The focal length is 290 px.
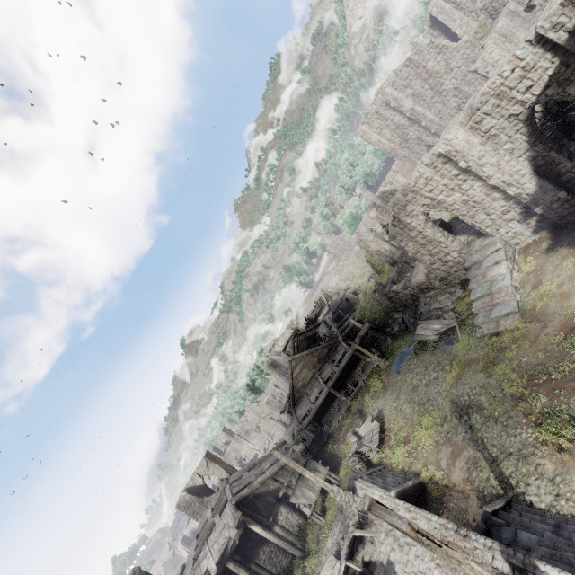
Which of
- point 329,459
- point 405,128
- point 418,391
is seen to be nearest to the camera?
point 418,391

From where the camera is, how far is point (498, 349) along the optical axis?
14.2m

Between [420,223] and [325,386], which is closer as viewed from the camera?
[420,223]

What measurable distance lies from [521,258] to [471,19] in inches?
1243

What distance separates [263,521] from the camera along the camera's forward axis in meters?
20.9

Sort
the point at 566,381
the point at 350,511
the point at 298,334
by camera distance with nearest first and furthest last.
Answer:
the point at 566,381, the point at 350,511, the point at 298,334

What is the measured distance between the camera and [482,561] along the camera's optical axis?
8148 mm

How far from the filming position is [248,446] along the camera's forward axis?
74.3 meters

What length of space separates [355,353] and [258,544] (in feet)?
52.4

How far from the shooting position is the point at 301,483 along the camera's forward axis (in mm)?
21750

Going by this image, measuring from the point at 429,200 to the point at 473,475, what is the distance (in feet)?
45.2

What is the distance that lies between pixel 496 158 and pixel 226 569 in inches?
1152

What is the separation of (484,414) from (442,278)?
35.0ft

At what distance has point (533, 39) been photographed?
1027 centimetres

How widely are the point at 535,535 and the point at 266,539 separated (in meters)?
18.7

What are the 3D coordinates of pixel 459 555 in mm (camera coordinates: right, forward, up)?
(3722, 6219, -5801)

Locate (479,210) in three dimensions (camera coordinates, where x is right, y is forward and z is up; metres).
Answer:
(10.62, 15.92, 4.25)

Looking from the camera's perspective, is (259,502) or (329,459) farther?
(329,459)

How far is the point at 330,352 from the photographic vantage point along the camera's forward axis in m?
29.1

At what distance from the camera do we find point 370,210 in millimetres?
31000

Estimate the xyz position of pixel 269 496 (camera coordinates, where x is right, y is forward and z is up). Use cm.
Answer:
(-132, 2173, -1579)

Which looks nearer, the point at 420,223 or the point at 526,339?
the point at 526,339

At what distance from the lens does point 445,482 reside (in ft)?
40.8
